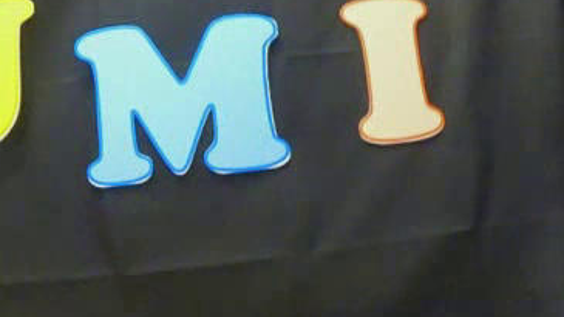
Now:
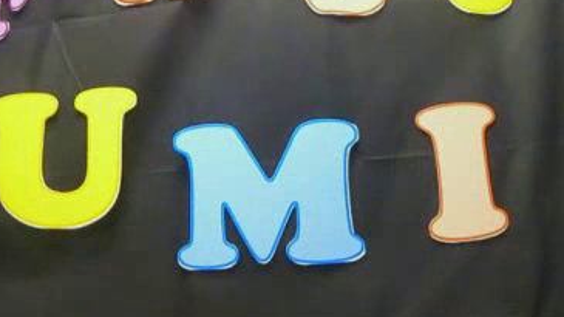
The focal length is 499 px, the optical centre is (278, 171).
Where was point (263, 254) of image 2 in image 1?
[179, 164]
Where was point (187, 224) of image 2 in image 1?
[95, 138]
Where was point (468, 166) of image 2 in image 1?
[399, 62]
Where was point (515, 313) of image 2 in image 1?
[456, 222]
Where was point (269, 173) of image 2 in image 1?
[181, 76]
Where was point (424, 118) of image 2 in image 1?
[349, 11]
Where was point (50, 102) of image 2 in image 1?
out of view
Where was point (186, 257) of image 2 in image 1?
[96, 174]
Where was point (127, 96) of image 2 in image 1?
[24, 5]
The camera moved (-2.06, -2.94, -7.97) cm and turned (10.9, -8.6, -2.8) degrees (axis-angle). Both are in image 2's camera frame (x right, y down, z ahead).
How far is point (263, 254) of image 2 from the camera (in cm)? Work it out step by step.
Match in image 1: (179, 164)
Lens distortion: too large to triangulate
Depth ≈ 90.4 cm
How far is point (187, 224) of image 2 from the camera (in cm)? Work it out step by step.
Match in image 1: (95, 138)
Lens distortion: too large to triangulate
Depth ≈ 93.2 cm
